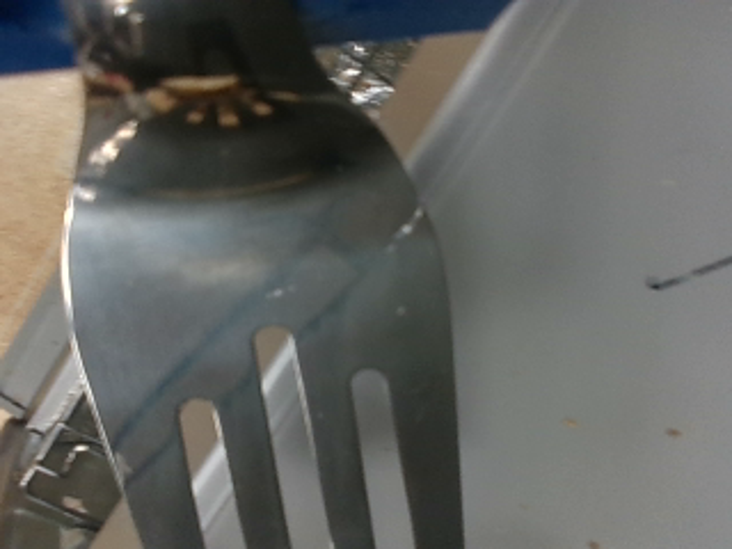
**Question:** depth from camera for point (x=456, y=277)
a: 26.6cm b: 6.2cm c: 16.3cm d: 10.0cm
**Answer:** c

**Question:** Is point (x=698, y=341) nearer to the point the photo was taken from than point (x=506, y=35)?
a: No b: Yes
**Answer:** a

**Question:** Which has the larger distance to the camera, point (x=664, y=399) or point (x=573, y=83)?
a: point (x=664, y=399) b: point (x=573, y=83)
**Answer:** a

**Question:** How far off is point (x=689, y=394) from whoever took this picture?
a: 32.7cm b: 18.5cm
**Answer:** b

